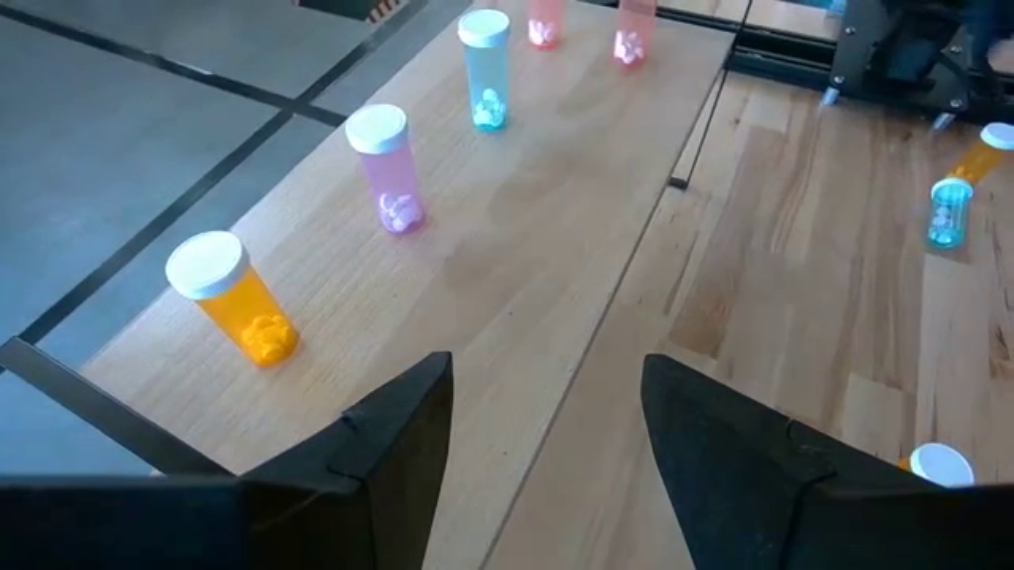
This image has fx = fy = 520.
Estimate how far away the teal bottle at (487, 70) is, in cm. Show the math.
Physical span: about 2.3 cm
Opposite edges: (466, 70), (507, 70)
Span in pixels = 507 - 466 = 41 px
Distance = focal length * physical span / span in pixels = 520 * 2.3 / 41 = 29.2 cm
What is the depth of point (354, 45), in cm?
224.1
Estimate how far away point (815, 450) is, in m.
0.066
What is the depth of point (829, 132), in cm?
52.2
